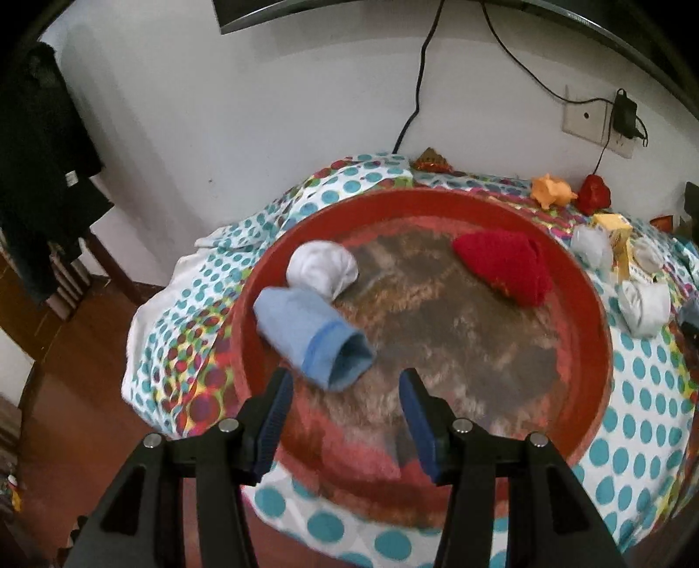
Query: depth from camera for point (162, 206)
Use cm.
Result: About 66.3 cm from the camera.
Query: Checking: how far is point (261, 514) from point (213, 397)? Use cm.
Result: Close to 10.5 cm.
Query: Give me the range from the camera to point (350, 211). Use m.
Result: Close to 0.294 m.
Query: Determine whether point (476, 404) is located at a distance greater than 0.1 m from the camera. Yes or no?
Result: yes
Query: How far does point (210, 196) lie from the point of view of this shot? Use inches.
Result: 23.4 in.
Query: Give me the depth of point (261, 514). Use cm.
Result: 14.0 cm.
